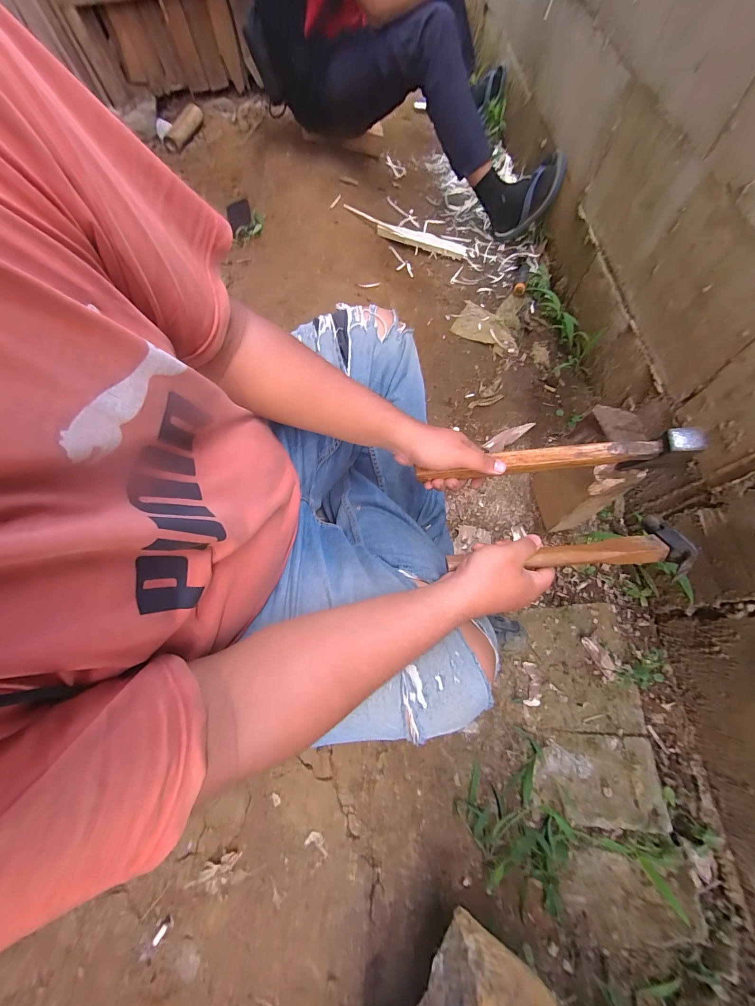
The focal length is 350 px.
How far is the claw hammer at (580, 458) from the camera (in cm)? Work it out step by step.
Edge pixels: (419, 480), (707, 440)
Physical size parallel to the image plane: about 38.6 cm
Size in pixels = sqrt((707 - 419)^2 + (480 - 440)^2) = 291 px
Distance = focal length * physical size / size in pixels = 350 * 38.6 / 291 = 46.4 cm
